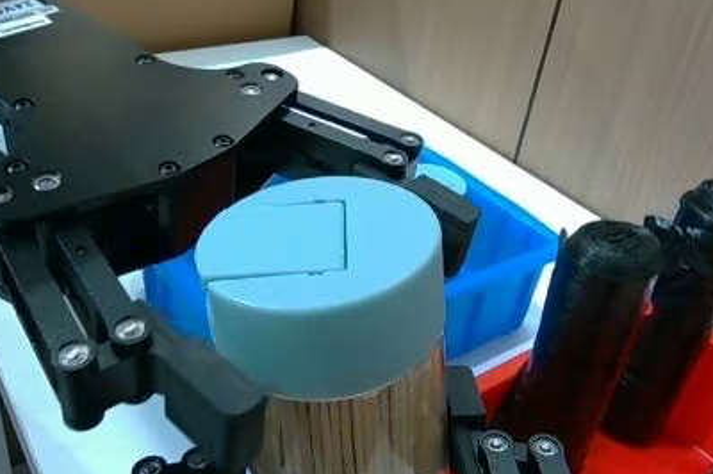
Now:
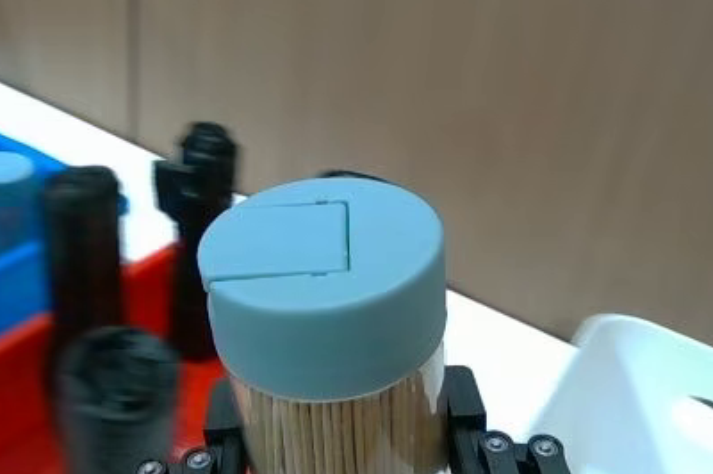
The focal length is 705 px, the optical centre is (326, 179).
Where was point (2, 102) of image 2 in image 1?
[381, 100]
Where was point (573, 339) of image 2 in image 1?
out of view
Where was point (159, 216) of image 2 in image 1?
hidden
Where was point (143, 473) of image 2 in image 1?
on the gripper
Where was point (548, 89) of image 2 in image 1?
out of view
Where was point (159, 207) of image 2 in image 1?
hidden
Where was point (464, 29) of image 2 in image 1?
out of view
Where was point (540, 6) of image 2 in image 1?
out of view
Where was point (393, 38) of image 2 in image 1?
out of view
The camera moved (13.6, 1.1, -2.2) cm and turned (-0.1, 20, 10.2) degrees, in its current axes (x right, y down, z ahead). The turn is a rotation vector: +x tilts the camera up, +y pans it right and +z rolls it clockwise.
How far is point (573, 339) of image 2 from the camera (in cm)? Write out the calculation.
Match in image 1: out of view, so can't triangulate
Depth by eye ≈ 54.6 cm
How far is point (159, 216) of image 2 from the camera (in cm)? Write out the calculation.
Match in image 1: hidden, so can't triangulate
Depth by eye ≈ 62.7 cm
